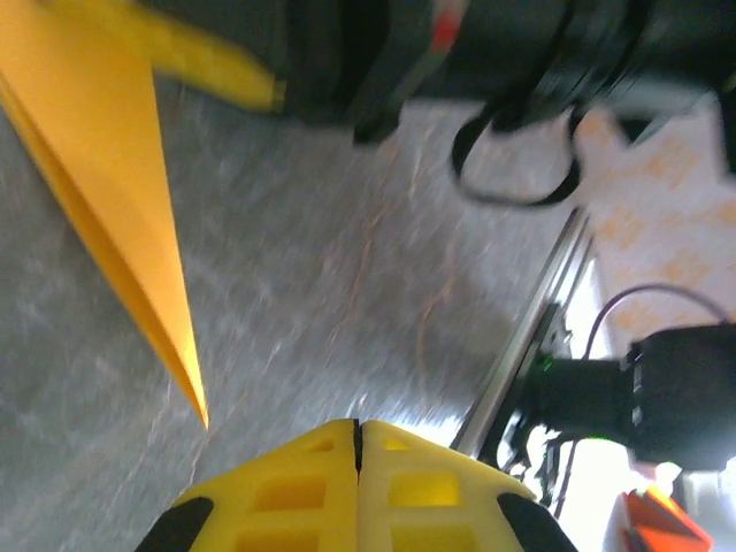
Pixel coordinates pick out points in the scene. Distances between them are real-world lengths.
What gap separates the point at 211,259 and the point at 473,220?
0.689ft

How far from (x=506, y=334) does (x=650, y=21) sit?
25.6 cm

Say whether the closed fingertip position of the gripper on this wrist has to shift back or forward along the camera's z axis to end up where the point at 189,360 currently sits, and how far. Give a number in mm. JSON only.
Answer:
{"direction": "forward", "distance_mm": 43}

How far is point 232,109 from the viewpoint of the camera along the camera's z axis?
161 millimetres

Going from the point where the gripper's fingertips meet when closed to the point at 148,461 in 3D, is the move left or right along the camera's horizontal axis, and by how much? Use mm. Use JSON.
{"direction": "left", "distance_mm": 63}

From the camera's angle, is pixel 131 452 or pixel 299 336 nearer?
pixel 131 452

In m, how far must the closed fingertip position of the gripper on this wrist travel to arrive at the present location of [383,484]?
0.03

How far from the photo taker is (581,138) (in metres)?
0.55

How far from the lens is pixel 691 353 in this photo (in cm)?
28.8

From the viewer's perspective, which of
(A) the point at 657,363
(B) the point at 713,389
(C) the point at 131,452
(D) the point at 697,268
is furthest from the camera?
(D) the point at 697,268

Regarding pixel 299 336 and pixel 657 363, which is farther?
pixel 657 363

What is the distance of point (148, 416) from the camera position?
0.426ft

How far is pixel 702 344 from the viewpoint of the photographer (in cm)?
28.8

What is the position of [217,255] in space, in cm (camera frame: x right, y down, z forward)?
(-4.9, -0.7, 15.2)

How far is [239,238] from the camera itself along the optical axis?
159 millimetres

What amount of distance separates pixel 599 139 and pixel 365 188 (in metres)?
0.45

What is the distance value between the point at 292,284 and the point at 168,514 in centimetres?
12.1

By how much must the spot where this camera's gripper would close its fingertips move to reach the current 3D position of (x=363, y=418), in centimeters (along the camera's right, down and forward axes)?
(-0.1, 3.0, 11.3)

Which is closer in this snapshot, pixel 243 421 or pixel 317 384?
pixel 243 421

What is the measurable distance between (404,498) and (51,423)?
92mm

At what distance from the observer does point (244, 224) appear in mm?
161

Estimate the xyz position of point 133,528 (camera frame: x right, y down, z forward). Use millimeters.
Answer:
(-64, 70, 125)

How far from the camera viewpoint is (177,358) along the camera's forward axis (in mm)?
134

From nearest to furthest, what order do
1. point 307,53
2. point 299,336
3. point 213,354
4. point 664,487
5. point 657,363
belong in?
point 307,53, point 213,354, point 299,336, point 657,363, point 664,487

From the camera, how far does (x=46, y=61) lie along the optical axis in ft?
0.37

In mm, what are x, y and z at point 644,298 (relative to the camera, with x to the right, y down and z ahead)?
(383, 29, 609)

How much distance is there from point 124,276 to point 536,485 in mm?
322
